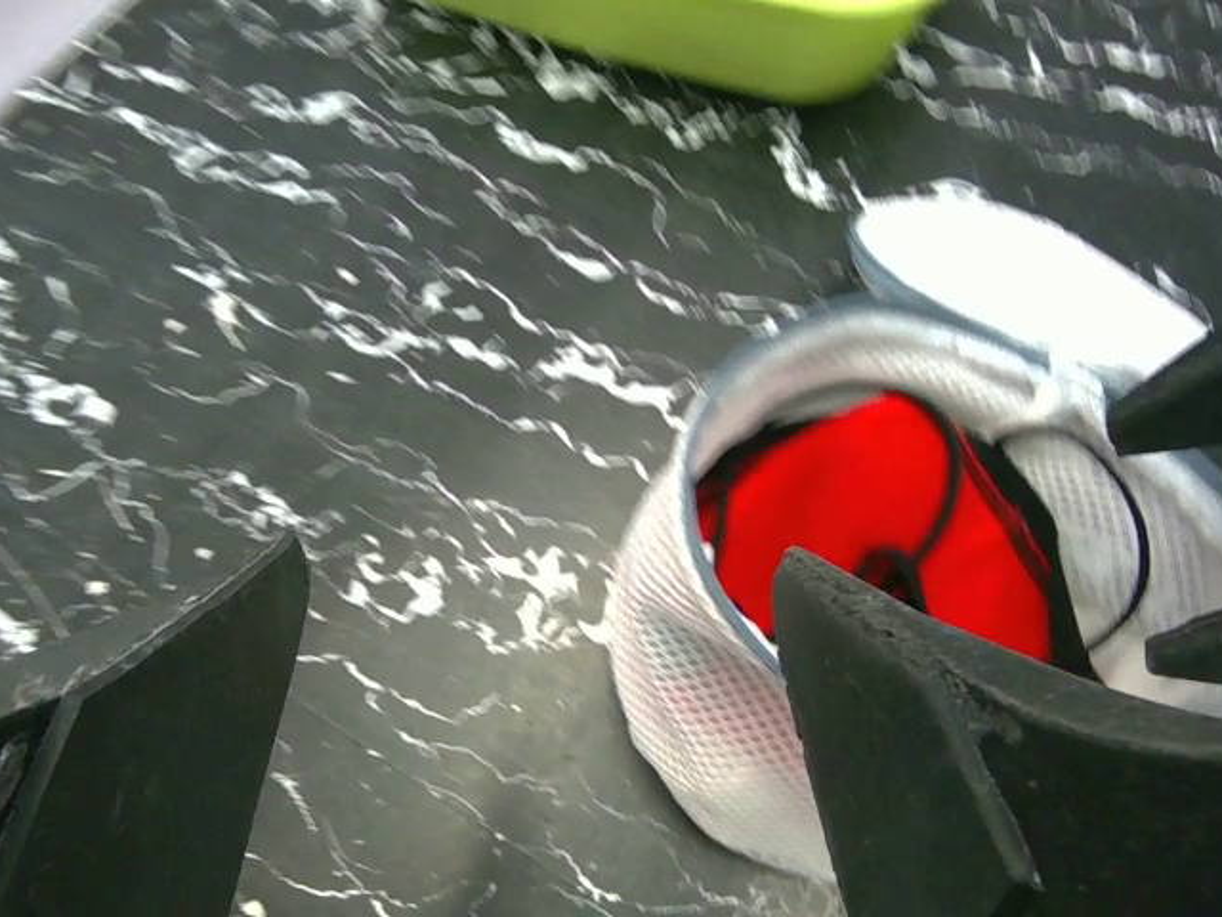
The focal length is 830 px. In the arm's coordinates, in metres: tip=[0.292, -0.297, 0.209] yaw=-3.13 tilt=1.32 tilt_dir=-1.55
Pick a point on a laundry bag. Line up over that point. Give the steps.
Laundry bag: at (883, 344)
Where the gripper would land: (556, 728)
Gap right in the picture ≈ 0.111 m
Gap up in the picture ≈ 0.108 m
Picture right, in the arm's axes = (cos(yaw), sin(yaw)) = (cos(-3.13), sin(-3.13)) = (-1.000, -0.012)
Picture up, in the arm's axes = (-sin(yaw), cos(yaw)) = (0.012, -1.000)
Move = gap right · picture right + gap up · picture up = 0.111 · (-1.000, -0.012) + 0.108 · (0.012, -1.000) = (-0.110, -0.109) m
New position = tip + move = (0.292, -0.297) + (-0.110, -0.109) = (0.182, -0.406) m
Length of the move = √((-0.110)² + (-0.109)²) = 0.155 m
Lined up to begin with (within 0.02 m)? 0.155 ≥ 0.02, so no
